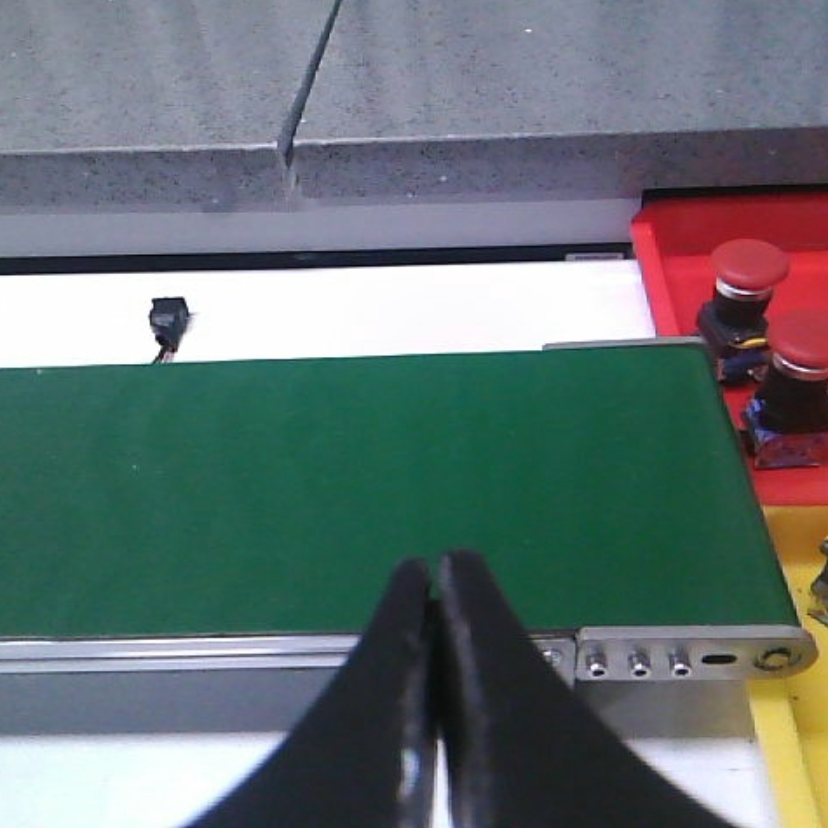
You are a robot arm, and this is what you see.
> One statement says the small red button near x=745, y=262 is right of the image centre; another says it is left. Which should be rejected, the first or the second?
the second
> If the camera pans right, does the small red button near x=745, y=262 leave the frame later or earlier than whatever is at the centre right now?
later
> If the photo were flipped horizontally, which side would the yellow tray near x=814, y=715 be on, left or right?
left
